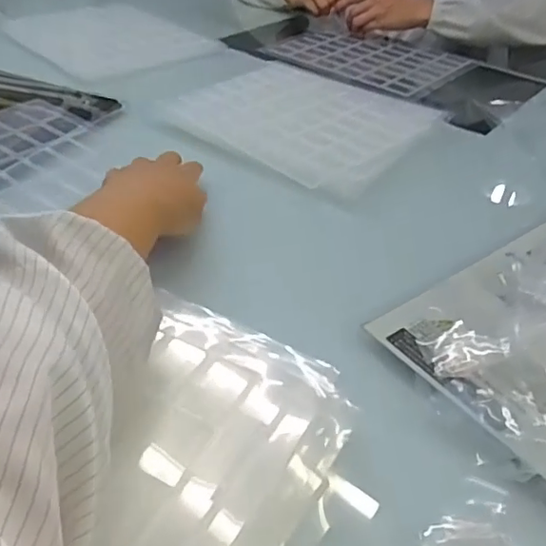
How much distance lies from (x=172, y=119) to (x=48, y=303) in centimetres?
46.4

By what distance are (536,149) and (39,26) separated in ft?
2.888

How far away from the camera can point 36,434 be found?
0.593 ft

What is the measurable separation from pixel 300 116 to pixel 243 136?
0.075 m

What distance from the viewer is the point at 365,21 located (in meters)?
0.972

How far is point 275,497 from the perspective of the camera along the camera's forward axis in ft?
0.915

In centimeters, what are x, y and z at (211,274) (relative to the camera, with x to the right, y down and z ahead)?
(-6.1, 0.1, 55.2)

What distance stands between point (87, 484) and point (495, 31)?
97.0 cm

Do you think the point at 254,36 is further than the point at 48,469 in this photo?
Yes

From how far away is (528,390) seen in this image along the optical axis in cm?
36.5

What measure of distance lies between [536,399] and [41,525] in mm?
310

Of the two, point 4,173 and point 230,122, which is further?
point 230,122

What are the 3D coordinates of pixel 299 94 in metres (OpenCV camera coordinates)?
(0.033, -0.223, 0.692)

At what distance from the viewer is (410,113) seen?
708mm

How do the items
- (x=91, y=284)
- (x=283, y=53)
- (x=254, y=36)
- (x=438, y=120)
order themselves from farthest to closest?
(x=254, y=36) > (x=283, y=53) > (x=438, y=120) > (x=91, y=284)

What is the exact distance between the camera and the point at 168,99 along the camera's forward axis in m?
0.706

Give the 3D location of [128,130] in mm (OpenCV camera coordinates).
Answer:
(-163, -161, 627)

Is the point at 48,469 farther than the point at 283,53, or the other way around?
the point at 283,53

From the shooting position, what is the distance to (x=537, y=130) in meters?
0.715

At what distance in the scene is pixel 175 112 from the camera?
666mm

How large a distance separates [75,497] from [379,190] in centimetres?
42.5

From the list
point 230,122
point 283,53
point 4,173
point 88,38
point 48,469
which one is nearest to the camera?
point 48,469

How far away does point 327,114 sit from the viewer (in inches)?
25.89
